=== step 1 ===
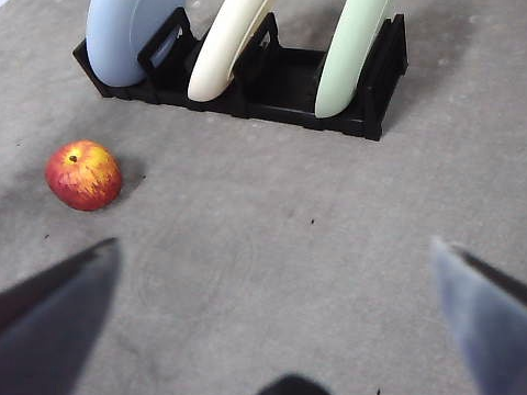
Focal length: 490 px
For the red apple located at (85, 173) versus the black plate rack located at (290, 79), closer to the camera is the red apple.
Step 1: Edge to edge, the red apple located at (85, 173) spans 3 inches.
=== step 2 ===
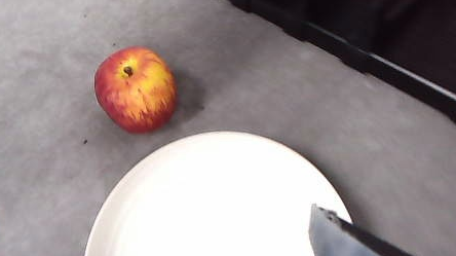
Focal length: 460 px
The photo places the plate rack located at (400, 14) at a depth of 15 inches.
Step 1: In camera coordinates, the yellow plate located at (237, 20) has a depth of 19 inches.
